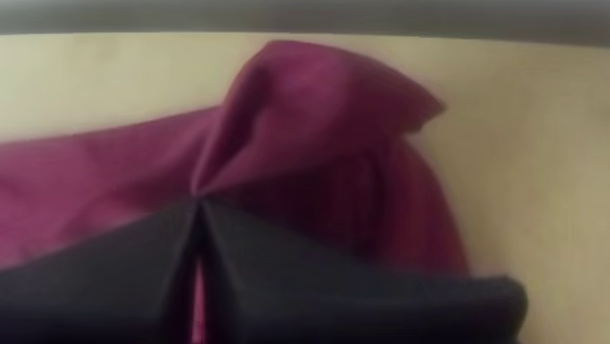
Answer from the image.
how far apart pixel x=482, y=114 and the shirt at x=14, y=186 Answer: roughly 9.6 in
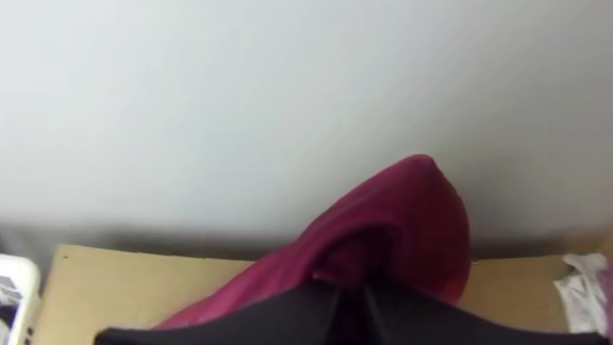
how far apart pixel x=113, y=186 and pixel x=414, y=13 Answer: roughly 24.0 in
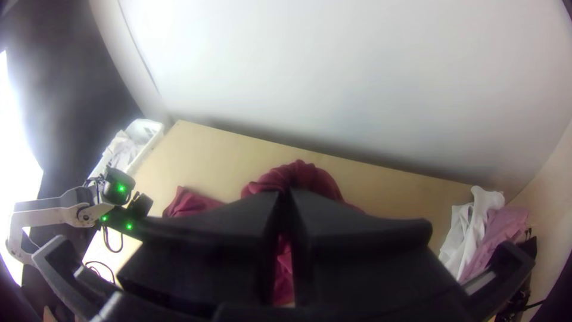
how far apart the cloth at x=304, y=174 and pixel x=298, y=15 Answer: roughly 17.1 in
